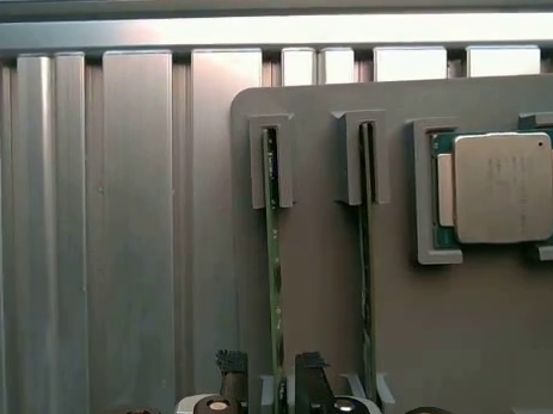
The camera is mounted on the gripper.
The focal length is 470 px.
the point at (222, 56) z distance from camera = 20.3 cm.
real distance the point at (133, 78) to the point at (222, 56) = 4.1 cm.
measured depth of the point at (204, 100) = 20.4 cm.
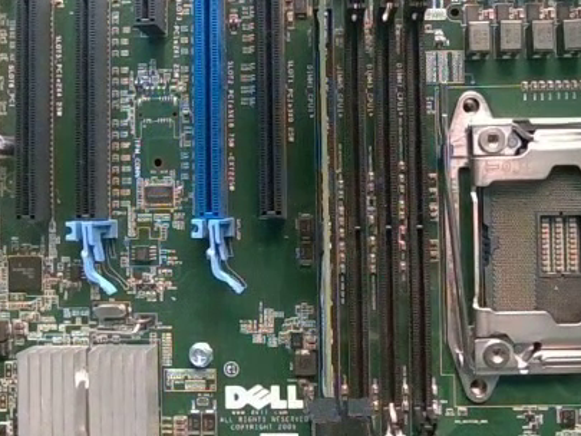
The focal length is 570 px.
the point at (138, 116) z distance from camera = 19.8 cm.
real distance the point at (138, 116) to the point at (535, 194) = 13.8 cm.
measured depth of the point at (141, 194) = 19.7 cm.
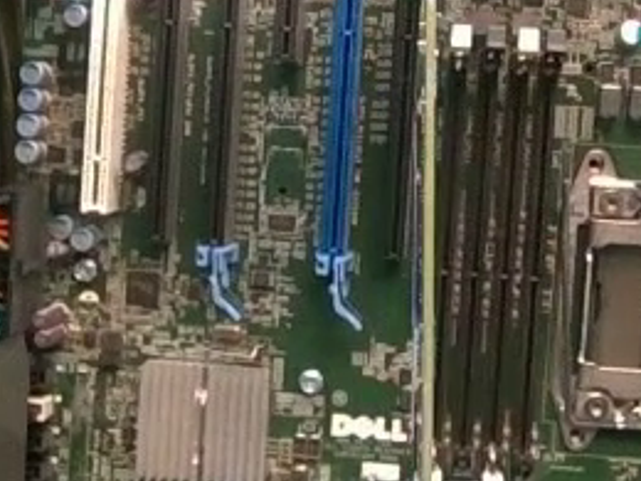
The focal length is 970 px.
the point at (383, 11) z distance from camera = 32.9 cm.
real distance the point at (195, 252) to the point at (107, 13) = 8.6 cm.
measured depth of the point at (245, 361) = 34.8 cm.
